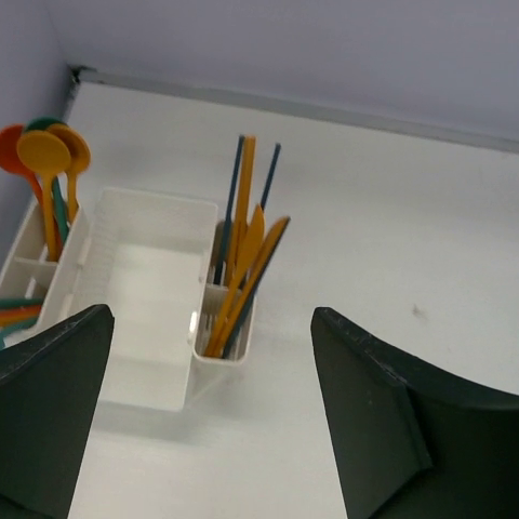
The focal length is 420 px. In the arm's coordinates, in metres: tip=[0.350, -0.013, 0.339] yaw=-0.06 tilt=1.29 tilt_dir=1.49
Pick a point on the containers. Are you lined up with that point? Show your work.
Containers: pixel (156, 202)
Going straight down, the gripper lands at: (201, 402)
Error right in the picture ≈ -0.054 m
Error up in the picture ≈ 0.188 m
Picture right, in the arm's axes = (cos(yaw), sin(yaw)) = (cos(-0.06), sin(-0.06)) = (0.998, -0.060)
Picture up, in the arm's axes = (-sin(yaw), cos(yaw)) = (0.060, 0.998)
Move = error right × picture right + error up × picture up = -0.054 × (0.998, -0.060) + 0.188 × (0.060, 0.998) = (-0.043, 0.191) m
Goal = tip + move = (0.350, -0.013) + (-0.043, 0.191) = (0.307, 0.178) m
Length of the move = √((-0.043)² + 0.191²) = 0.196 m
Lined up (within 0.02 m)? 0.196 ≥ 0.02, so no
